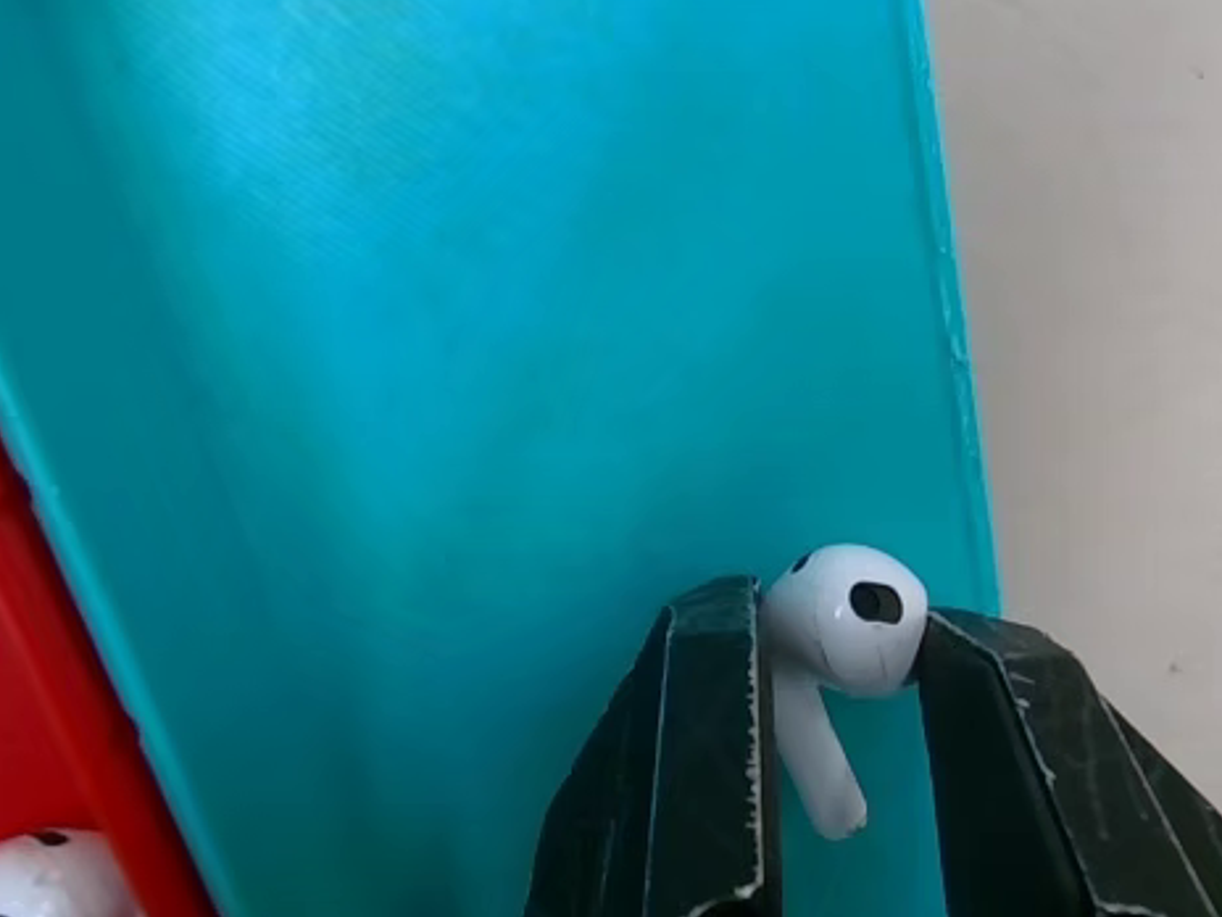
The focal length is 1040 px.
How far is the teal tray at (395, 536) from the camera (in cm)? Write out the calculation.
True size: about 8.6 cm
Opposite edges: (68, 578), (980, 462)
Size in the image = sqrt((980 - 68)^2 + (578 - 462)^2) = 919 px
Depth = focal length * true size / size in the image = 1040 * 8.6 / 919 = 9.7 cm
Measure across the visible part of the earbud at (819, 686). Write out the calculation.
True size: about 2.4 cm
Opposite edges: (792, 775), (864, 546)
Size in the image = sqrt((864 - 792)^2 + (775 - 546)^2) = 240 px
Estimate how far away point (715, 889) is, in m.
0.060
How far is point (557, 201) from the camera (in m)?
0.097
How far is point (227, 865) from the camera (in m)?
0.079
